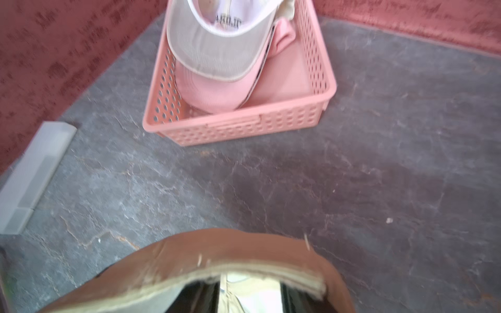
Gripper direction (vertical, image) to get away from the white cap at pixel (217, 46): down.
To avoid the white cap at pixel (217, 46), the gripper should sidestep right.
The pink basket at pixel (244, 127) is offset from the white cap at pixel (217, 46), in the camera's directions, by 5.0 centimetres right, 14.3 centimetres down and 5.5 centimetres back.
